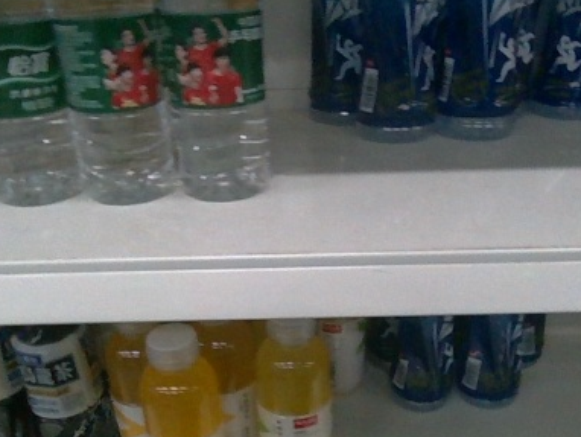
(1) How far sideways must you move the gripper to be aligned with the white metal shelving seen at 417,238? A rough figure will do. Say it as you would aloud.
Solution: Right six centimetres.
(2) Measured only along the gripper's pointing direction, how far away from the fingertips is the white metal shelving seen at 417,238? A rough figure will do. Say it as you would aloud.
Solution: Twenty-five centimetres.
